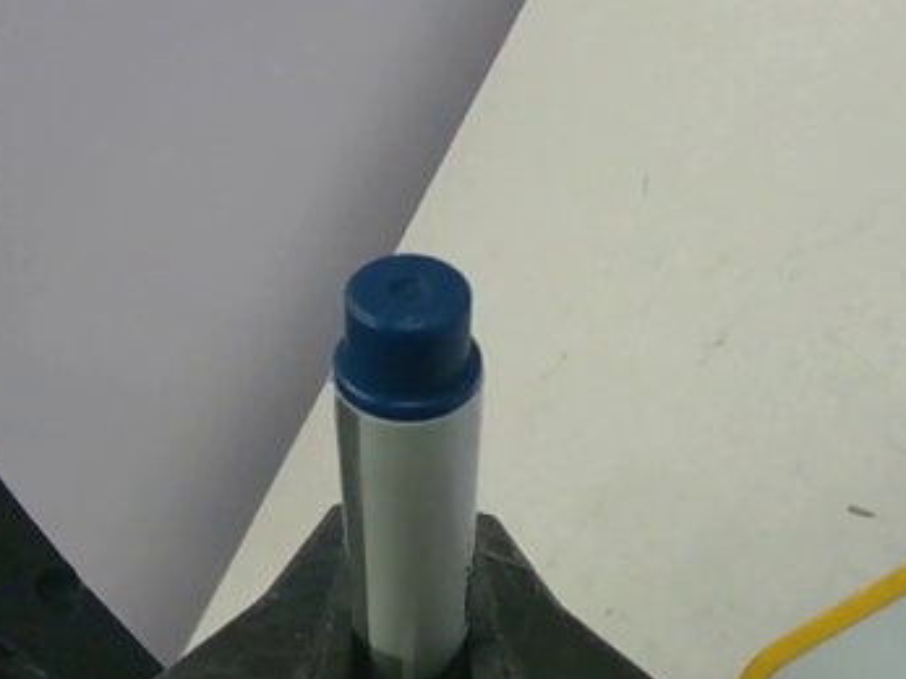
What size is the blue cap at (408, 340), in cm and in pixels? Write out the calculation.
Physical span ~ 1.2 cm
Endpoints: (408, 254), (408, 419)
Span in pixels = 419 - 254 = 165 px
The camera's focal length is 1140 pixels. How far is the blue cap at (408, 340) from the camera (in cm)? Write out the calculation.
Depth = focal length * physical span / span in pixels = 1140 * 1.2 / 165 = 8.3 cm
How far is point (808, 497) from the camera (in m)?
0.493
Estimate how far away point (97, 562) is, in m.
0.735
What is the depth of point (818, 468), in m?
0.497
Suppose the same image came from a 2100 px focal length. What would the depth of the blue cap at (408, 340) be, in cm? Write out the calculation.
Depth = focal length * physical span / span in pixels = 2100 * 1.2 / 165 = 15.3 cm
